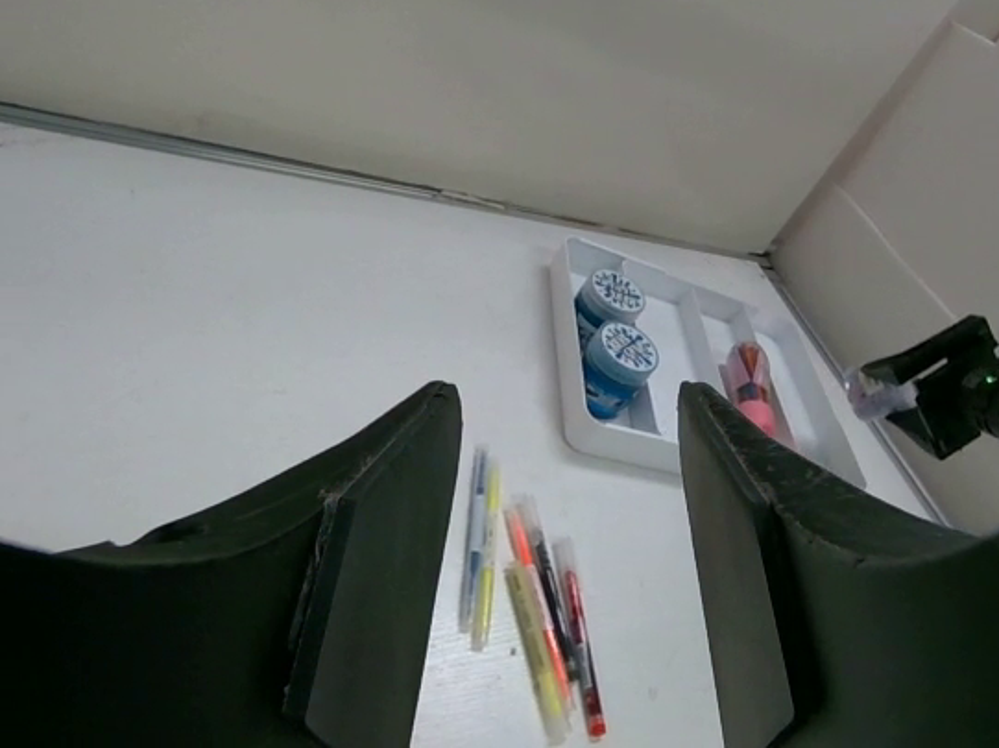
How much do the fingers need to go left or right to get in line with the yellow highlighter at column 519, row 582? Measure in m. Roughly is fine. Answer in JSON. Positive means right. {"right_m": -0.05}
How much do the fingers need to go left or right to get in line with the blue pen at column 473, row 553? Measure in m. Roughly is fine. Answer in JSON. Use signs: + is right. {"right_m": -0.08}
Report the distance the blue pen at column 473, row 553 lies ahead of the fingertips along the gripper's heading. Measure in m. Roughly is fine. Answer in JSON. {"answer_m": 0.11}
